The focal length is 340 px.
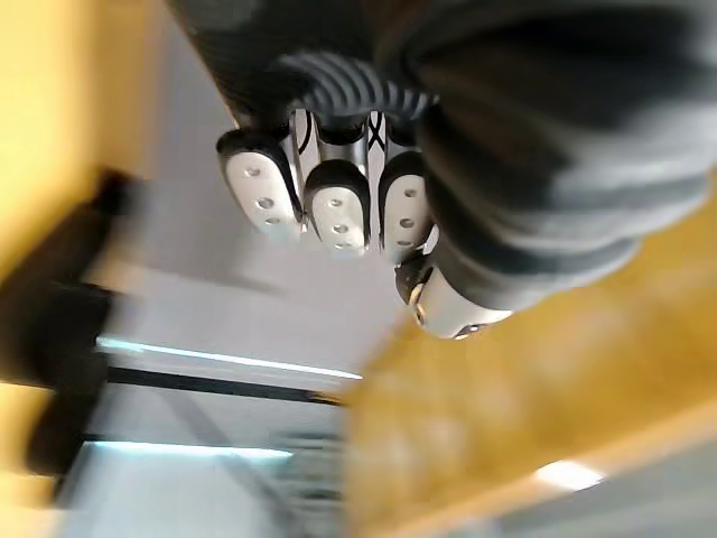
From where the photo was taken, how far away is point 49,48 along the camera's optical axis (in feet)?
0.615

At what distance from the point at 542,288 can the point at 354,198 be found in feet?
0.178

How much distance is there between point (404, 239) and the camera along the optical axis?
10.5cm

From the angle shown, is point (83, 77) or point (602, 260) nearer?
point (602, 260)

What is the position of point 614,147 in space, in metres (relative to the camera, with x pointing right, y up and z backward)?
(0.035, 0.018, -0.048)

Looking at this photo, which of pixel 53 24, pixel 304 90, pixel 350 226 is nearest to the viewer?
pixel 304 90

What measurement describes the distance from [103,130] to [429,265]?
31.7 cm

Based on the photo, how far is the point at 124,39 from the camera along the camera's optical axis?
26.5 centimetres

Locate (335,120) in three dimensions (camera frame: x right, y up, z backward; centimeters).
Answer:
(-1.0, 4.6, -9.9)

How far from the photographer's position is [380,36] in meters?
0.056

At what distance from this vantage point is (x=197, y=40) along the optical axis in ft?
0.213

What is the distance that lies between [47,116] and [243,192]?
20.8 centimetres

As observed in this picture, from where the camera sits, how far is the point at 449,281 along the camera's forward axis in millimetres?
80

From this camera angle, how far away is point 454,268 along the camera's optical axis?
7.6cm

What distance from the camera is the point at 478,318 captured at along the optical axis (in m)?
0.085

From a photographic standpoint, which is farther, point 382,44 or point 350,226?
point 350,226

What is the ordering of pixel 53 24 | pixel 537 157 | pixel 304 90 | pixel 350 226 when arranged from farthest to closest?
1. pixel 53 24
2. pixel 350 226
3. pixel 304 90
4. pixel 537 157

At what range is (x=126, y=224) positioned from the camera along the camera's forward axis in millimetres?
345

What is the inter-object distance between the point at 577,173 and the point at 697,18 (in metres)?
0.020

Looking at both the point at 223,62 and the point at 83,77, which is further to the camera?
the point at 83,77

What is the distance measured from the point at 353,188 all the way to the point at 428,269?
31 millimetres

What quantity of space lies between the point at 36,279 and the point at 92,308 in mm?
81

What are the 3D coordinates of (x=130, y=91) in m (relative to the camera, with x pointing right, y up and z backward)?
(-0.211, 0.165, -0.298)
